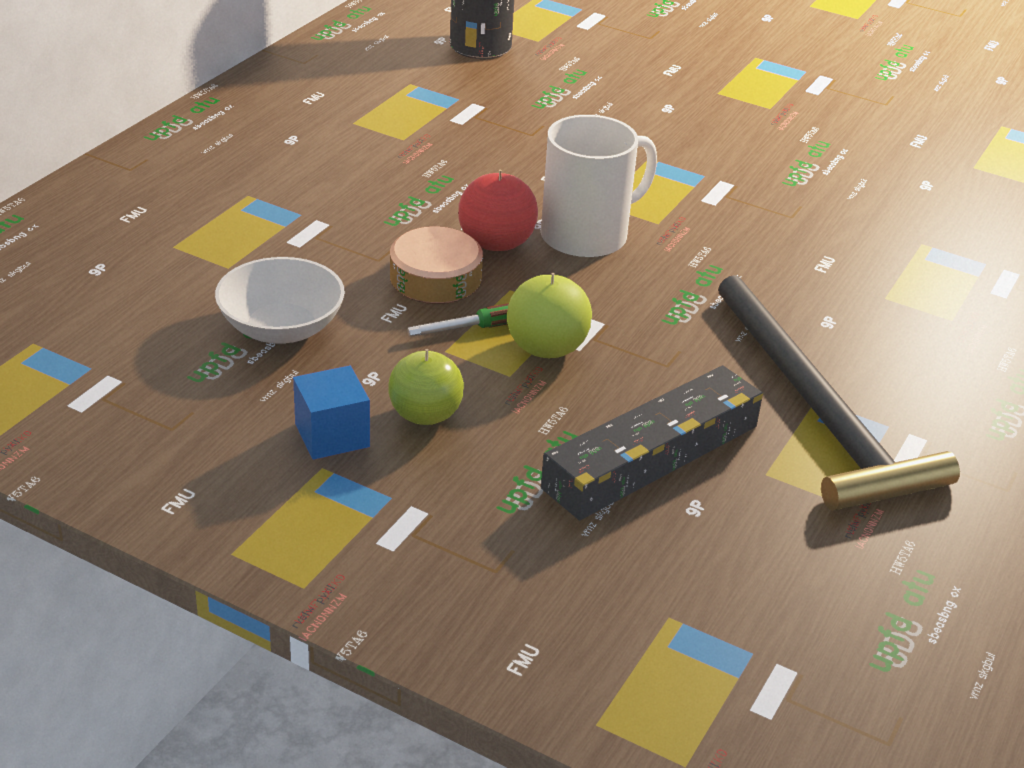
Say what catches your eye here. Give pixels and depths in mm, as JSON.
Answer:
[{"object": "bowl", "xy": [280, 298], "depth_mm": 1370}, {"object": "box", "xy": [649, 441], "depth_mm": 1189}]

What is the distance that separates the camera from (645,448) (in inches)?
46.51

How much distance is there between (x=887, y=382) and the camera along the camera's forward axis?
132.9 centimetres

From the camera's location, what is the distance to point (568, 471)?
3.789ft

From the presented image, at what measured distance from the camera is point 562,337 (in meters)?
1.292

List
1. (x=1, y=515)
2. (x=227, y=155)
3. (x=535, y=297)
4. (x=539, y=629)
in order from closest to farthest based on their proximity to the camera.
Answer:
1. (x=539, y=629)
2. (x=1, y=515)
3. (x=535, y=297)
4. (x=227, y=155)

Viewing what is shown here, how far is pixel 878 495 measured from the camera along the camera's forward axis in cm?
118.8

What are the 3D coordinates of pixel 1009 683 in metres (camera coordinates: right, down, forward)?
(0.345, 0.207, 1.058)

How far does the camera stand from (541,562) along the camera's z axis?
3.702 feet

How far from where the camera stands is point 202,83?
1.704 m

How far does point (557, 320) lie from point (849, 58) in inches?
29.71

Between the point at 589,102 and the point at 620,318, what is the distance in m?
0.423

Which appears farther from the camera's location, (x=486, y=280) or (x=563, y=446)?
(x=486, y=280)

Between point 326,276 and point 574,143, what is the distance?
0.952ft

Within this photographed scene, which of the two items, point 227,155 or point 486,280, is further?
point 227,155

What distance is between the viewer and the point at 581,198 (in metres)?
1.426

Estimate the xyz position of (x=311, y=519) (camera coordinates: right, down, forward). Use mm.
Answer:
(-151, 102, 1152)

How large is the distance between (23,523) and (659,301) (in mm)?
594
